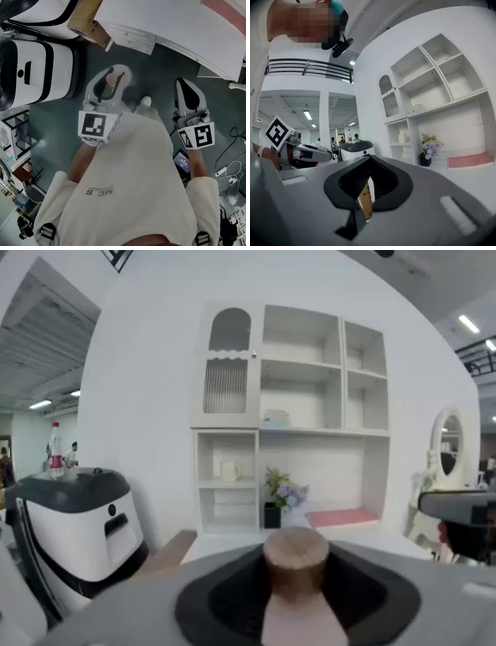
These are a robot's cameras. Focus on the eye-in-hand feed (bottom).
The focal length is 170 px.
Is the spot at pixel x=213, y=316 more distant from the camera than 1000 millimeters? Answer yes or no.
no
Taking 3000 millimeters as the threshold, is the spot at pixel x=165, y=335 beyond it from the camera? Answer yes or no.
no
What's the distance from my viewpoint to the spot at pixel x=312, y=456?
984 millimeters
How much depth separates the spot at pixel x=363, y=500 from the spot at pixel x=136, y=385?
157 millimeters
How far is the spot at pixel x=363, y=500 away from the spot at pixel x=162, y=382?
1535 millimeters
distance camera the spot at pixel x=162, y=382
1045 millimeters
